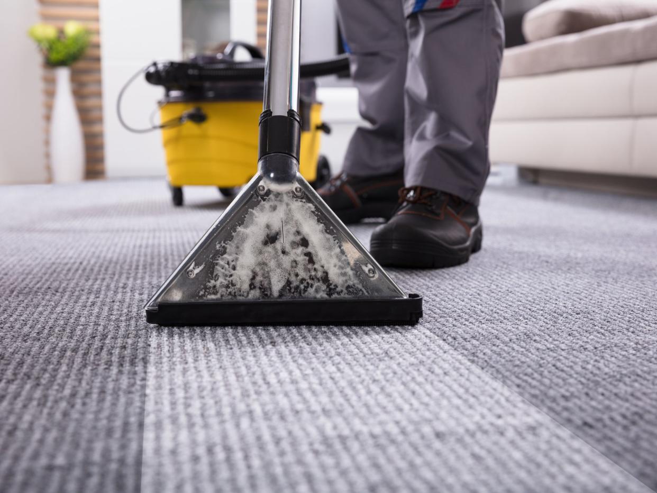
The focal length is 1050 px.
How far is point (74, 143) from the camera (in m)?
3.38
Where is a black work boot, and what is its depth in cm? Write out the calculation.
Position in the image: (428, 231)
Edges: (370, 242), (480, 221)
Span in pixels = sqrt((480 - 370)^2 + (242 - 221)^2) = 112 px
True span: about 14.9 cm
Distance from the camera = focal length * true span / span in pixels = 1050 * 14.9 / 112 = 139.7 cm
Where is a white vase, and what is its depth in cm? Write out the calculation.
Position in the image: (65, 133)
Edges: (62, 67), (68, 181)
Span in pixels = sqrt((68 - 62)^2 + (181 - 67)^2) = 114 px
True span: about 36.5 cm
Distance from the camera = focal length * true span / span in pixels = 1050 * 36.5 / 114 = 336.2 cm
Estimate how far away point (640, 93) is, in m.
2.23
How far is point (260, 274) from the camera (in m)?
1.12
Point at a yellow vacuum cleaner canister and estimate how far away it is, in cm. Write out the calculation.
Position in the image: (228, 143)
Edges: (163, 144), (320, 140)
Span in pixels = sqrt((320 - 163)^2 + (144 - 140)^2) = 157 px
True span: about 31.6 cm
Distance from the camera = focal length * true span / span in pixels = 1050 * 31.6 / 157 = 211.3 cm
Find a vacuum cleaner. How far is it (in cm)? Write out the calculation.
Position in the image: (227, 118)
Edges: (119, 120), (320, 116)
Span in pixels = sqrt((320 - 119)^2 + (120 - 116)^2) = 201 px
True span: about 40.4 cm
Distance from the camera = focal length * true span / span in pixels = 1050 * 40.4 / 201 = 211.0 cm
